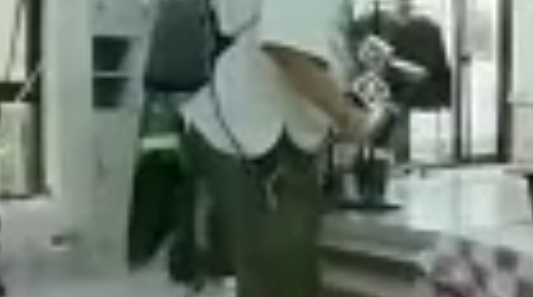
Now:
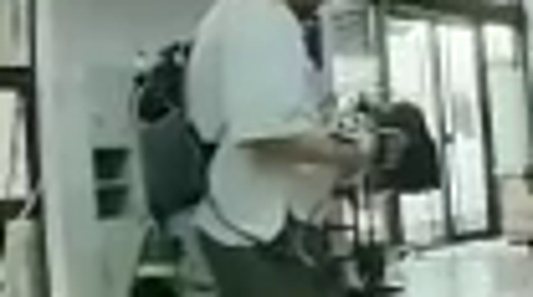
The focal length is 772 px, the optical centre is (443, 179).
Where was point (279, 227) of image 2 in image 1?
[273, 142]
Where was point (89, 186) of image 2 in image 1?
[87, 74]
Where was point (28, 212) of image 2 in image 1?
[25, 96]
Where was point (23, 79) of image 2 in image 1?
out of view
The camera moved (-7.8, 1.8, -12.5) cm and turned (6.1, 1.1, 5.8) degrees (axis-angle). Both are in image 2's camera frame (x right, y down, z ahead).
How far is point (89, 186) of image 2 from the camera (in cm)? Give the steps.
Match in image 1: (87, 74)
Lens distortion: too large to triangulate
Estimated depth ≈ 442.4 cm
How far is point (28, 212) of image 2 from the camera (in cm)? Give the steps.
Match in image 1: (25, 96)
Lens distortion: too large to triangulate
Estimated depth ≈ 454.9 cm
